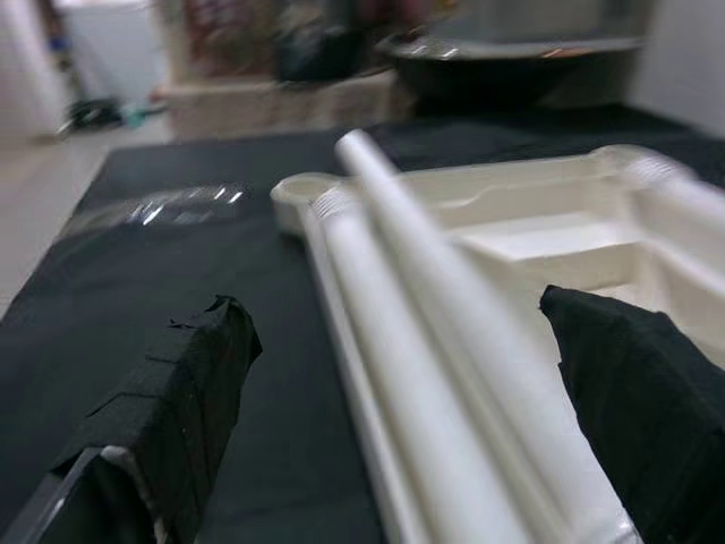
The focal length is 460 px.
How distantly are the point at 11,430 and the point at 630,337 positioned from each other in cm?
27.5

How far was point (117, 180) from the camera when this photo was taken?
1.605 ft

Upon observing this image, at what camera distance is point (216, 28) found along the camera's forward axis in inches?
32.88

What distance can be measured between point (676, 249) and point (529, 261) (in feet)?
0.468

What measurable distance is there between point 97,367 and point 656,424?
27.7 cm

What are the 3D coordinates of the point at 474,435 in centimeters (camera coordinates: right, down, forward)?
(4.2, 6.6, 18.0)

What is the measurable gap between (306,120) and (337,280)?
0.692 metres

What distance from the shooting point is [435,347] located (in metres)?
0.222

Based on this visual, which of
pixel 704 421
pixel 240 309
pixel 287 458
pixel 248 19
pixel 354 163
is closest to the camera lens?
pixel 704 421

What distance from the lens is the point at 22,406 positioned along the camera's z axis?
9.36 inches

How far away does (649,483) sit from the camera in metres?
0.069

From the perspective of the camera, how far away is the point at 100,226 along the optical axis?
1.322 feet

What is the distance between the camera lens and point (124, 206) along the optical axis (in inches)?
17.11

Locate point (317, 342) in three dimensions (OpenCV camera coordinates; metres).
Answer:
(-0.029, 0.043, 0.269)

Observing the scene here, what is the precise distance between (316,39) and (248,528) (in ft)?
2.832

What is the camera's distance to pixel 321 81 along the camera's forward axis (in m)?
0.886

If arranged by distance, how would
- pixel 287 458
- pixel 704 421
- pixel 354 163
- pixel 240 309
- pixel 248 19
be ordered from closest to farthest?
pixel 704 421 < pixel 240 309 < pixel 287 458 < pixel 354 163 < pixel 248 19

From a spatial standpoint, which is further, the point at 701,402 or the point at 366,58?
the point at 366,58

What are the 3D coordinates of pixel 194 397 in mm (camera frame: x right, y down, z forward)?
(-28, 20, 73)

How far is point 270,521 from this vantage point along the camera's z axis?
0.183 meters

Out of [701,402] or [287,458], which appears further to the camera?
[287,458]

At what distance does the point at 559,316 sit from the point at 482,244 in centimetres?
26.2

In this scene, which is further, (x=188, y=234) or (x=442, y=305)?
(x=188, y=234)
